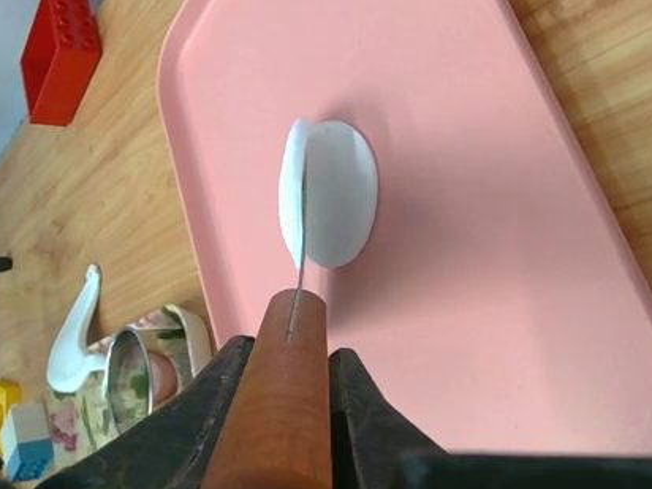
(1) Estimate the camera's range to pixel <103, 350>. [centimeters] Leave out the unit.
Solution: 49.2
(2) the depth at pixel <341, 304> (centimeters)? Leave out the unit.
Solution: 29.3
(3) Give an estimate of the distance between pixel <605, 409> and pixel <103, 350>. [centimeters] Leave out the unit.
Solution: 38.5
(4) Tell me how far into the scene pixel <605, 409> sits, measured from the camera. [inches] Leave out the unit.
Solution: 7.7
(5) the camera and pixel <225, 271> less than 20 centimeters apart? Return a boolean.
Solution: False
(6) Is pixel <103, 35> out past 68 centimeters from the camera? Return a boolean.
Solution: False
